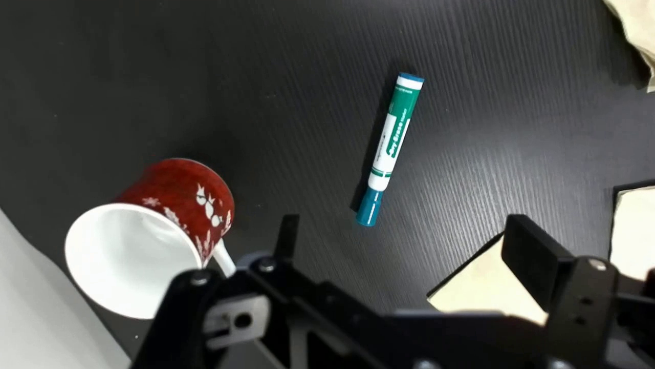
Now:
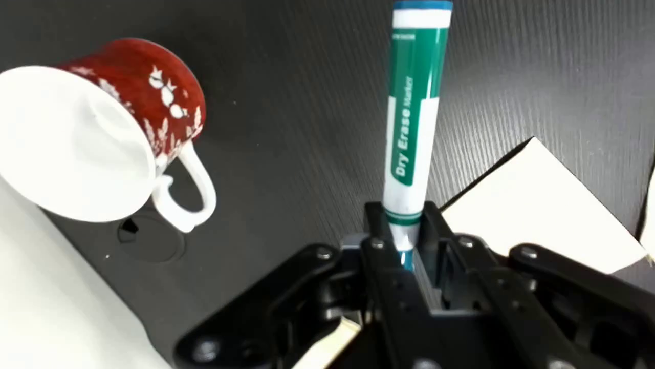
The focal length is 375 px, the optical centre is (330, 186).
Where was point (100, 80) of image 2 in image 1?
[164, 209]
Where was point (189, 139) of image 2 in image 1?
[221, 237]
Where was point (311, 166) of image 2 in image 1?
[322, 255]
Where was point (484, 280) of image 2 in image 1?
on the gripper
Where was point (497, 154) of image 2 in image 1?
[478, 243]
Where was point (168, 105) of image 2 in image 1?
[210, 218]
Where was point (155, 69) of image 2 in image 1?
[199, 187]
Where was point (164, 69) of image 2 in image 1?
[205, 186]
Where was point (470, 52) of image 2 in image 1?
[450, 166]
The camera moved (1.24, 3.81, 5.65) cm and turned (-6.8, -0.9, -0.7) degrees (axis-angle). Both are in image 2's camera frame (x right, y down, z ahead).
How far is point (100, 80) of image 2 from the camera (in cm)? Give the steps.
Same point in image 1: (164, 209)
Lens distortion: small
Corrected for the turn = (164, 209) rotated by (6.8, 0.9, 0.7) degrees = (171, 162)
Parallax in y = 162 - 80 = 82 px
Pixels from centre = 162 - 186 = -24 px
Depth = (focal length · move down - pixels from centre · move ahead) / parallax = (375 · 3.81 - (-24) · 5.65) / 82 = (1428.75 - (-135.6)) / 82 = 1564.35 / 82 = 19.1 cm
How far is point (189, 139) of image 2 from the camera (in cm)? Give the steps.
Same point in image 1: (221, 237)
Lens distortion: small
Corrected for the turn = (221, 237) rotated by (6.8, 0.9, 0.7) degrees = (228, 191)
Parallax in y = 191 - 139 = 52 px
Pixels from centre = 191 - 186 = 5 px
Depth = (focal length · move down - pixels from centre · move ahead) / parallax = (375 · 3.81 - 5 · 5.65) / 52 = (1428.75 - 28.25) / 52 = 1400.5 / 52 = 26.9 cm
